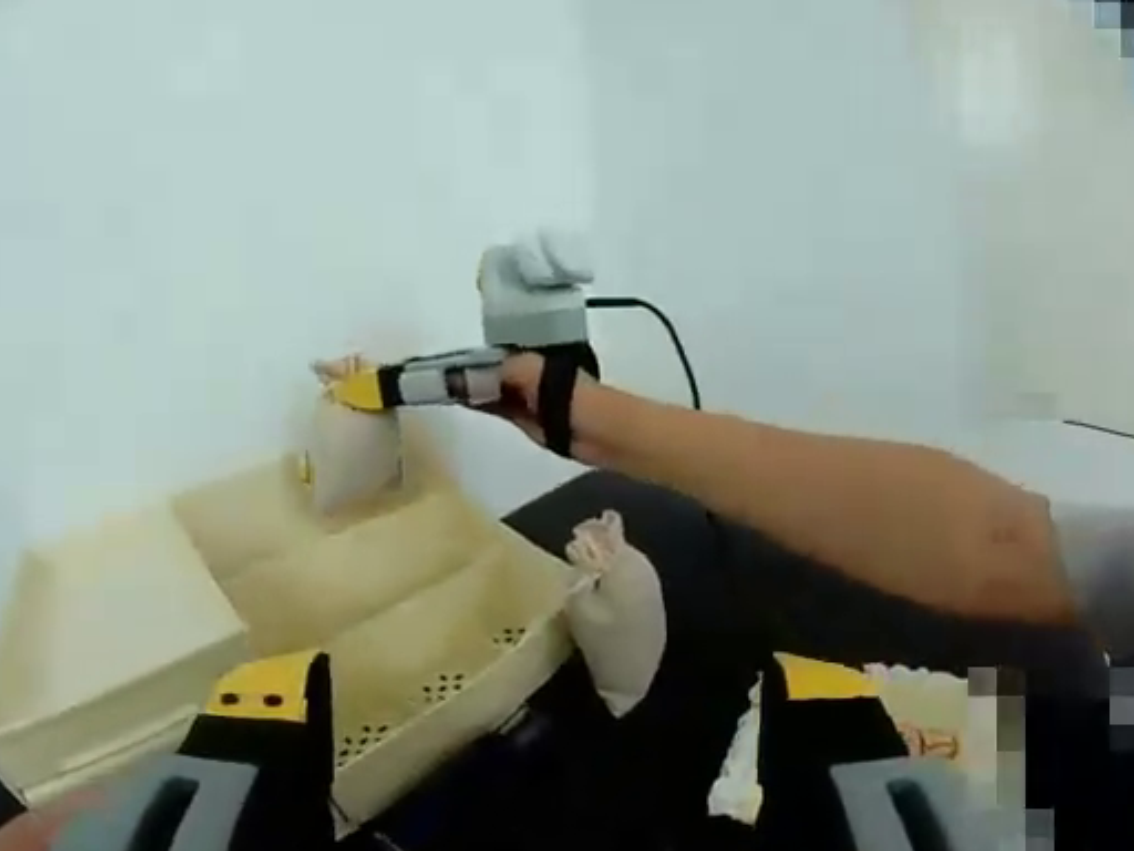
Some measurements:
Operator: Say the depth of the small beige pouch near [351, 466]. Answer in metres. Round it. Answer in JSON.
Robot: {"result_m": 0.31}
Operator: width of the beige drawstring pouch near [616, 614]? Answer in metres. Round it. Answer in JSON.
Robot: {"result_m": 0.06}
